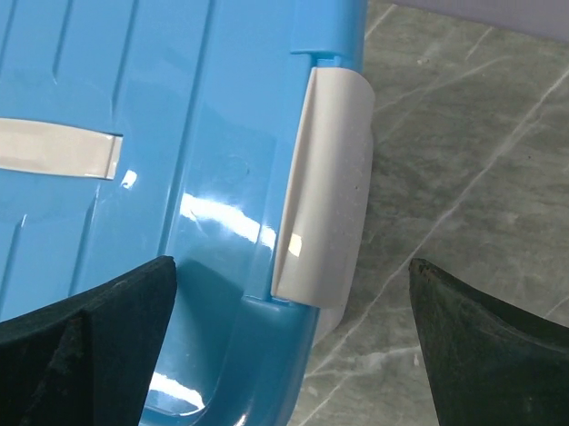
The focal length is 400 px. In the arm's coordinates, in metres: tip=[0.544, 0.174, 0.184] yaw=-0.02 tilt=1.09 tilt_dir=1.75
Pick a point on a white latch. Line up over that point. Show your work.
White latch: at (323, 191)
Spot straight below the gripper: (290, 265)
Gap right in the image ≈ 0.018 m
Gap up in the image ≈ 0.023 m
Image right, in the arm's axes = (cos(yaw), sin(yaw)) = (cos(-0.02), sin(-0.02)) = (1.000, -0.020)
Image up, in the arm's axes = (-sin(yaw), cos(yaw)) = (0.020, 1.000)
Move = gap right × image right + gap up × image up = 0.018 × (1.000, -0.020) + 0.023 × (0.020, 1.000) = (0.018, 0.023) m
Target = tip + move = (0.544, 0.174) + (0.018, 0.023) = (0.562, 0.197) m
Length of the move = √(0.018² + 0.023²) = 0.029 m
Already lined up (within 0.02 m)? 0.029 ≥ 0.02, so no
